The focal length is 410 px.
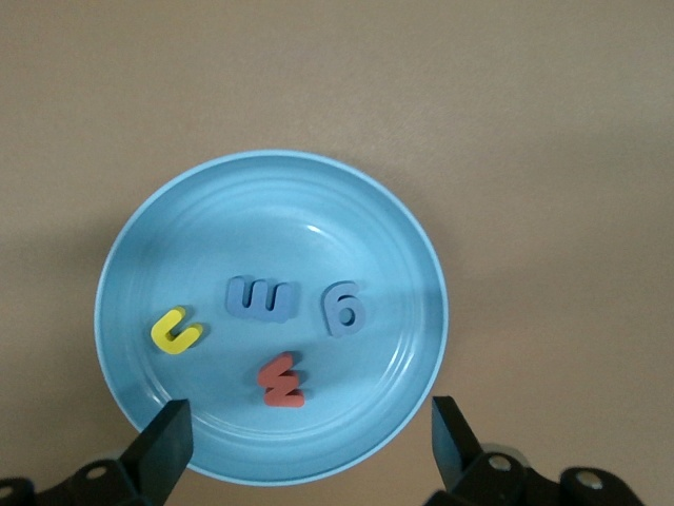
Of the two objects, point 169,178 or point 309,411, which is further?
point 309,411

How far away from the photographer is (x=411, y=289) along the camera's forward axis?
0.250 meters

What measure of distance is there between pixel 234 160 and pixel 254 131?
3.2 centimetres

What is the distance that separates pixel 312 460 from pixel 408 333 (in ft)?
0.322

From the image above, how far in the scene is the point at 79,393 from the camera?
0.807 feet

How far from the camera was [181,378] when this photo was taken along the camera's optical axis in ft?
0.804

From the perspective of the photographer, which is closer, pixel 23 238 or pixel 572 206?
pixel 23 238

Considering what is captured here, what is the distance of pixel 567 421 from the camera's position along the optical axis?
0.290 meters

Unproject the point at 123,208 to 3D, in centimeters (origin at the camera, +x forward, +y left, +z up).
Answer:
(23.2, 12.4, 2.7)

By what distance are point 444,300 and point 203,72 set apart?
188mm

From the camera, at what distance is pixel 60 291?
23.5cm

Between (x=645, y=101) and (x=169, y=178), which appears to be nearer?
(x=169, y=178)

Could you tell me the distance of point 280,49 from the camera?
22.9cm

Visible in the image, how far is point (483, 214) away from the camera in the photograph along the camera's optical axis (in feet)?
0.846

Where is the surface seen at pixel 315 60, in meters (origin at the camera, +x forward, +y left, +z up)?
(0.232, 0.014, 0.111)

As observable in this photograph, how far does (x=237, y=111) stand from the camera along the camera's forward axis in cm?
23.1

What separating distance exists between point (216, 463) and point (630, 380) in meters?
0.289

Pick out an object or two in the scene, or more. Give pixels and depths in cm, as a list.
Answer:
- blue plate (295, 211): 23.9 cm
- red letter (282, 381): 24.8 cm
